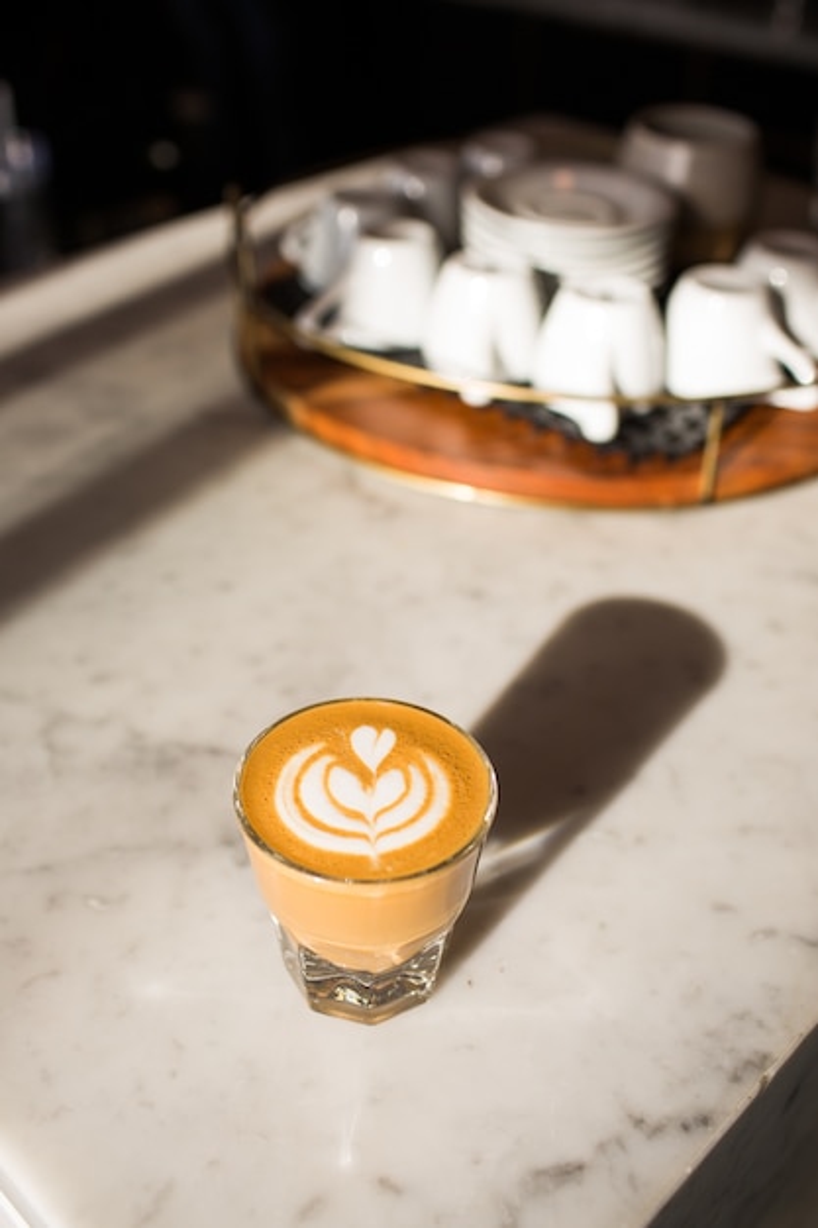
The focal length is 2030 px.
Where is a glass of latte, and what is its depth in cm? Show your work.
Location: (363, 848)
Edge pixels: (363, 699), (363, 1021)
Apparent size = 1021 - 699 = 322 px
Actual size ≈ 10.6 cm
Depth = focal length * actual size / apparent size = 2030 * 10.6 / 322 = 66.8 cm
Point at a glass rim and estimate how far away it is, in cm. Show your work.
Location: (352, 877)
Edge pixels: (234, 793), (497, 803)
Apparent size = sqrt((497 - 234)^2 + (803 - 793)^2) = 263 px
Actual size ≈ 8.5 cm
Depth = focal length * actual size / apparent size = 2030 * 8.5 / 263 = 65.6 cm
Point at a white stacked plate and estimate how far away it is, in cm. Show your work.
Location: (573, 220)
Edge pixels: (461, 208), (671, 230)
Apparent size = sqrt((671 - 461)^2 + (230 - 208)^2) = 211 px
Actual size ≈ 10.4 cm
Depth = focal length * actual size / apparent size = 2030 * 10.4 / 211 = 100.1 cm
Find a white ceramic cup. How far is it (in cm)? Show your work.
Location: (599, 350)
Edge pixels: (583, 434), (616, 277)
Apparent size = sqrt((616 - 583)^2 + (434 - 277)^2) = 160 px
Actual size ≈ 7.3 cm
Depth = focal length * actual size / apparent size = 2030 * 7.3 / 160 = 92.6 cm
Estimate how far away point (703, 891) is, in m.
0.729
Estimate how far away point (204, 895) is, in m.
0.723
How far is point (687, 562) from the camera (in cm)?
91.3
